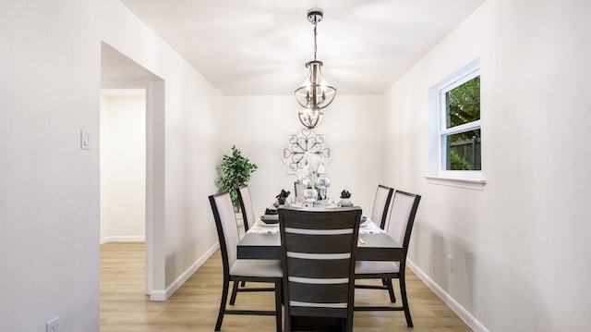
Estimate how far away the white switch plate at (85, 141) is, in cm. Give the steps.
Edges: (84, 130), (85, 150)
Physical size ≈ 11.9 cm
Apparent size = √((85 − 84)² + (150 − 130)²) = 20 px
Focal length ≈ 320 px
Depth = focal length × physical size / apparent size = 320 × 11.9 / 20 = 190.4 cm
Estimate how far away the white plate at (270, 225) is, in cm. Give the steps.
Edges: (258, 224), (278, 226)
Physical size ≈ 17.7 cm
Apparent size = √((278 − 258)² + (226 − 224)²) = 20 px
Depth = focal length × physical size / apparent size = 320 × 17.7 / 20 = 283.2 cm
